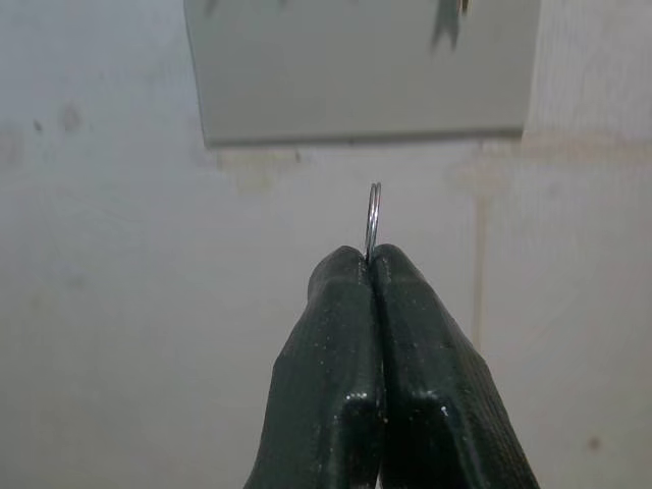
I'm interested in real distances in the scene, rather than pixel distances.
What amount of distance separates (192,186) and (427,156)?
23.8cm

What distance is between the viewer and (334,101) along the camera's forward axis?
1.227 feet

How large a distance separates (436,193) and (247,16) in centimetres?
23.4

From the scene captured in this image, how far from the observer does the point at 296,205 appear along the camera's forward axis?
417mm

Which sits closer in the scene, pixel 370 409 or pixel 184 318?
pixel 370 409

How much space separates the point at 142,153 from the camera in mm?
422

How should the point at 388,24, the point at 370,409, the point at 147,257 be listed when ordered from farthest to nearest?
1. the point at 147,257
2. the point at 388,24
3. the point at 370,409

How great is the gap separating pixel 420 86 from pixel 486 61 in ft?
0.188

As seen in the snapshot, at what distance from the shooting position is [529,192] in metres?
0.387

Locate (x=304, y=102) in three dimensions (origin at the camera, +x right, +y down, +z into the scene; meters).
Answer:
(-0.020, -0.126, 0.378)

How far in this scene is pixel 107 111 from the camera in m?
0.412

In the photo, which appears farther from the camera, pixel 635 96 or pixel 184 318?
pixel 184 318

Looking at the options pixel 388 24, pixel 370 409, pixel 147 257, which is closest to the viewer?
pixel 370 409

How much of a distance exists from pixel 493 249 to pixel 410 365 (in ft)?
1.250

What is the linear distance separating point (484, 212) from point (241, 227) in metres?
0.244

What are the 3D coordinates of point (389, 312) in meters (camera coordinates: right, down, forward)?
(0.011, 0.012, 0.071)

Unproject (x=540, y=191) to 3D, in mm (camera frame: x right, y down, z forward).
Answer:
(202, -46, 385)

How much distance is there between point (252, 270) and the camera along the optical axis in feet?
1.472

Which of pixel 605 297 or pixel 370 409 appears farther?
pixel 605 297

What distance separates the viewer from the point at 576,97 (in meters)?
0.354

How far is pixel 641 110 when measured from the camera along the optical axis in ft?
1.155

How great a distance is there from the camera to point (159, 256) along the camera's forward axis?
459mm

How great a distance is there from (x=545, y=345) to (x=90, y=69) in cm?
54.3
